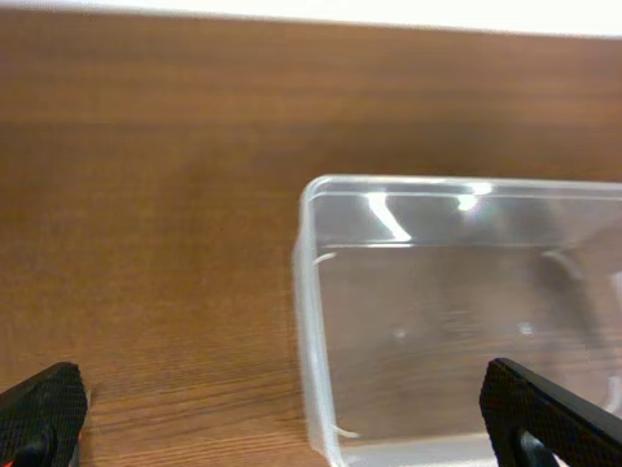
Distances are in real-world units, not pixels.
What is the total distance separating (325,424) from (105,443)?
0.522ft

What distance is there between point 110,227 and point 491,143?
401 millimetres

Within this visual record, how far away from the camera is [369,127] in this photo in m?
0.447

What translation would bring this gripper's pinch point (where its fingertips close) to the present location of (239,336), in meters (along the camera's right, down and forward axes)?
(-0.050, 0.047, 0.232)

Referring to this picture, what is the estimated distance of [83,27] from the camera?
42.2cm

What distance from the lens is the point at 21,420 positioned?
70 mm

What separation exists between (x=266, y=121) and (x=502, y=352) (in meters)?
0.304

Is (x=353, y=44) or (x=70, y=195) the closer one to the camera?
(x=70, y=195)

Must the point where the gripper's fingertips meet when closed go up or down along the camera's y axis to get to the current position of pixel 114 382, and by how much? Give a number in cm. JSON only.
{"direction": "down", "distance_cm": 7.3}

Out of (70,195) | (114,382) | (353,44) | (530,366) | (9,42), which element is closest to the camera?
(114,382)

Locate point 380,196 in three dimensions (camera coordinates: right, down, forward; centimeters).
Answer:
(5.0, -2.7, 31.2)

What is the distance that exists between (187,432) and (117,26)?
0.404m

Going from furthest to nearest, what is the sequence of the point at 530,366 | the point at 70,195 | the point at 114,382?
the point at 530,366
the point at 70,195
the point at 114,382

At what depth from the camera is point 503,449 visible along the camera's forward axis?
0.294 ft

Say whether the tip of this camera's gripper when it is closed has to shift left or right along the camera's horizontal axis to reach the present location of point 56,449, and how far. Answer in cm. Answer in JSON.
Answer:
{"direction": "left", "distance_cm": 4.5}

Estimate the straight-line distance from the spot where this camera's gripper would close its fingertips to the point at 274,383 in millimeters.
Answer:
238

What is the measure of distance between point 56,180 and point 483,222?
36.8 centimetres

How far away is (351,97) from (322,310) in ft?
0.786

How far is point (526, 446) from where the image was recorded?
85mm

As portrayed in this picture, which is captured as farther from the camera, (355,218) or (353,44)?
(353,44)

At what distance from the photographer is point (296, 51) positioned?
0.471 meters

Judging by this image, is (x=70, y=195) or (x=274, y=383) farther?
(x=70, y=195)

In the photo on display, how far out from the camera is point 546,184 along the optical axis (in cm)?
32.8

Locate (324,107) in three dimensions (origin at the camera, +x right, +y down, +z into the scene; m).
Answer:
(0.014, -0.133, 0.445)

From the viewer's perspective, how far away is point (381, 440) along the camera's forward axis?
0.318m

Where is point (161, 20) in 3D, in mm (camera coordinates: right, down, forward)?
(-163, -233, 448)

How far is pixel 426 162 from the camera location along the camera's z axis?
1.453 feet
